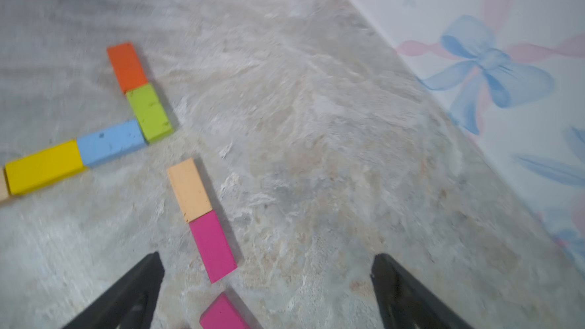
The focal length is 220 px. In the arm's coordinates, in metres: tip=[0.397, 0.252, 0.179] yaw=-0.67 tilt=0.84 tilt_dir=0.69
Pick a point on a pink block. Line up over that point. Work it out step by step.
Pink block: pixel (213, 247)
Where the gripper would land: (237, 242)
Error right in the picture: about -0.026 m
Error up in the picture: about -0.004 m
Picture right, in the arm's axes = (cos(yaw), sin(yaw)) = (cos(-0.67), sin(-0.67)) = (0.784, -0.621)
Picture up, in the arm's axes = (-sin(yaw), cos(yaw)) = (0.621, 0.784)
Move = error right * picture right + error up * picture up = -0.026 * (0.784, -0.621) + (-0.004) * (0.621, 0.784) = (-0.023, 0.013) m
New position = tip + move = (0.397, 0.252) + (-0.023, 0.013) = (0.374, 0.265) m
Distance to move = sqrt((-0.023)^2 + 0.013^2) = 0.026 m
Already lined up (within 0.02 m)? 0.026 >= 0.02, so no
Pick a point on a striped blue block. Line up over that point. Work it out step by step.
Striped blue block: pixel (119, 140)
Where the gripper would land: (237, 242)
Error right in the picture: about -0.135 m
Error up in the picture: about 0.096 m
Picture right, in the arm's axes = (cos(yaw), sin(yaw)) = (cos(-0.67), sin(-0.67)) = (0.784, -0.621)
Picture up, in the arm's axes = (-sin(yaw), cos(yaw)) = (0.621, 0.784)
Move = error right * picture right + error up * picture up = -0.135 * (0.784, -0.621) + 0.096 * (0.621, 0.784) = (-0.046, 0.159) m
New position = tip + move = (0.397, 0.252) + (-0.046, 0.159) = (0.351, 0.411) m
Distance to move = sqrt((-0.046)^2 + 0.159^2) = 0.166 m
Already lined up (within 0.02 m)? 0.166 >= 0.02, so no
